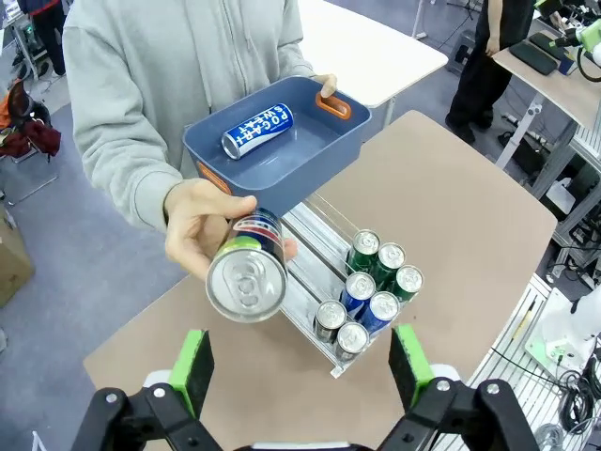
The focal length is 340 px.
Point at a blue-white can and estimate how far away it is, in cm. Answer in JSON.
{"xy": [258, 130], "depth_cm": 56.7}
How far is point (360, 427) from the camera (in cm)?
56.8
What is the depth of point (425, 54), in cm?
125.5
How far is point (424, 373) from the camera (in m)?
0.107
